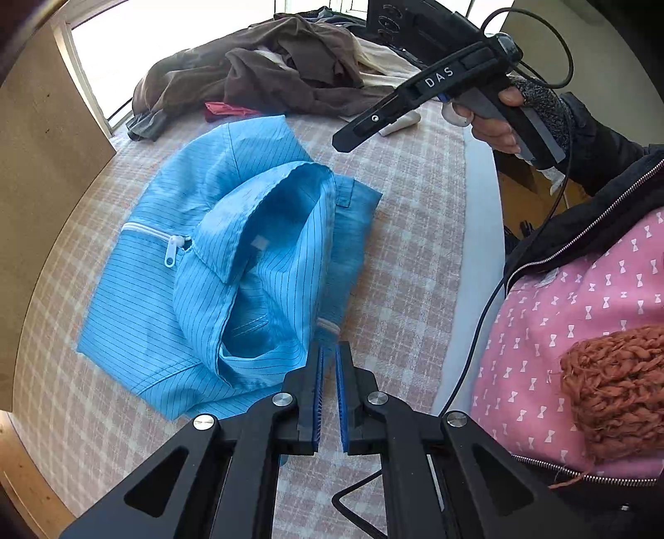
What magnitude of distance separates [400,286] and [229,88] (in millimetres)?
382

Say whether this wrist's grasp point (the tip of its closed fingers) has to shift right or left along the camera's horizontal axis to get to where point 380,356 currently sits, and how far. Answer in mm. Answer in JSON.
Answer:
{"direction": "right", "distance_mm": 48}

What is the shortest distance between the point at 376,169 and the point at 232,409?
316 millimetres

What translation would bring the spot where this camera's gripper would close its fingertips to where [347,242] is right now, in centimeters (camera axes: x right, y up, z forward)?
(1.8, 7.0, 10.1)

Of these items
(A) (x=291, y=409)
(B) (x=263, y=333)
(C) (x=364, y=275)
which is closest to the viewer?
(A) (x=291, y=409)

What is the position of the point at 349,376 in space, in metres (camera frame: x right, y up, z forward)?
(0.008, -0.036, 0.093)

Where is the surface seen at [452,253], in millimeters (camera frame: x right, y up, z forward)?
(144, 32, 271)

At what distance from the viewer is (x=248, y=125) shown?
0.227 meters

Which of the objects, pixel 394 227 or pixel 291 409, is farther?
pixel 394 227

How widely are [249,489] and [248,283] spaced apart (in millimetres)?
155

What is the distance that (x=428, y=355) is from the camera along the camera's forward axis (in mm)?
230

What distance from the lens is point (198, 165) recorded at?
0.239 m

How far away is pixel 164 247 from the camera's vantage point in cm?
20.9

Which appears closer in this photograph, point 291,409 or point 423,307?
point 291,409

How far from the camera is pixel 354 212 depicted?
239 millimetres

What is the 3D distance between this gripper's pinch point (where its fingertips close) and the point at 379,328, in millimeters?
117

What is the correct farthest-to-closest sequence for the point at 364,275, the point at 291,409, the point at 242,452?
the point at 364,275, the point at 291,409, the point at 242,452

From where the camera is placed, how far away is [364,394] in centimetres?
8.3

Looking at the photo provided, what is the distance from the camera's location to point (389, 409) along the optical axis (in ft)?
0.233

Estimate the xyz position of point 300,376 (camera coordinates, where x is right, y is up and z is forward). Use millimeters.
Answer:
(-11, -37, 95)

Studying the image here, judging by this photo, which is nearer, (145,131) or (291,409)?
(291,409)

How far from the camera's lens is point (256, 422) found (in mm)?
65

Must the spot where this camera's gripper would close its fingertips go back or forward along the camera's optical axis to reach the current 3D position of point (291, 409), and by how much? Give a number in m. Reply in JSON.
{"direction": "back", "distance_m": 0.056}

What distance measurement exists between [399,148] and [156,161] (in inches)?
14.77

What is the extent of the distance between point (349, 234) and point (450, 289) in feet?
0.413

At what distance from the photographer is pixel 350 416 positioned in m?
0.072

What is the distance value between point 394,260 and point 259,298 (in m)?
0.148
